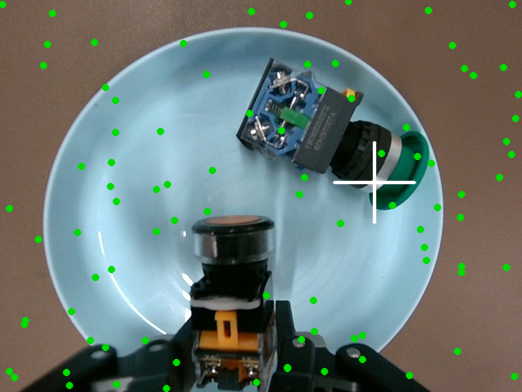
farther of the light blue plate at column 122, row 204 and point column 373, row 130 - the light blue plate at column 122, row 204
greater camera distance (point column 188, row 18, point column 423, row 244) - point column 423, row 244
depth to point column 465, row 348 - 20.8 cm
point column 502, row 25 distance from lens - 15.9 cm
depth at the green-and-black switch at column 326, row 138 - 12.9 cm
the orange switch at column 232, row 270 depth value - 11.9 cm
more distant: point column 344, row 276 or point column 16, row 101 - point column 344, row 276
